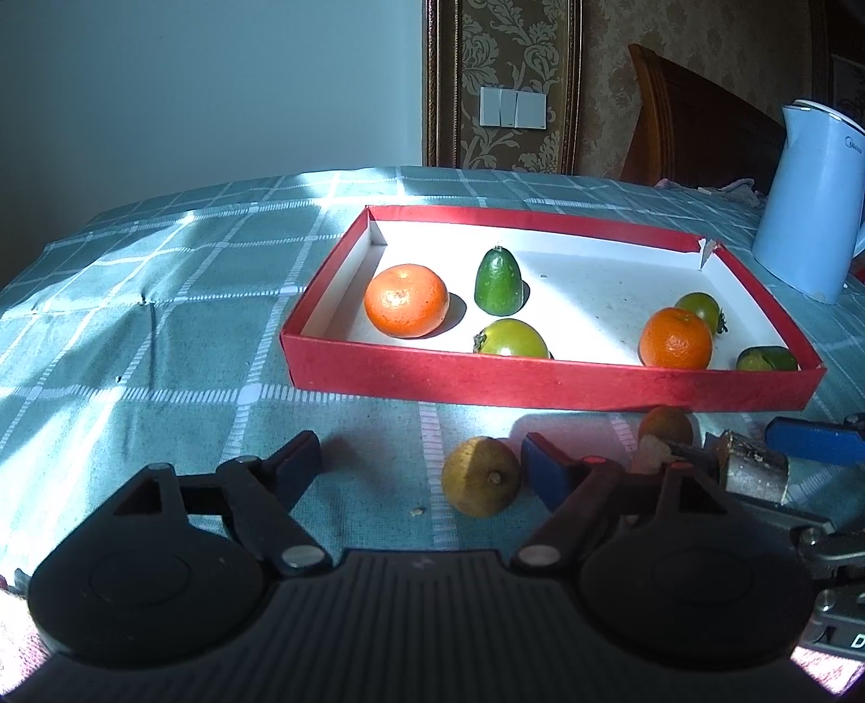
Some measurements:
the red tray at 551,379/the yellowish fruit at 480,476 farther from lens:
The red tray.
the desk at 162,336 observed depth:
23.0 centimetres.
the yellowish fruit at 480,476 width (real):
2.9 centimetres.
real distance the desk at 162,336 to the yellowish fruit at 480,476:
22.2 centimetres.
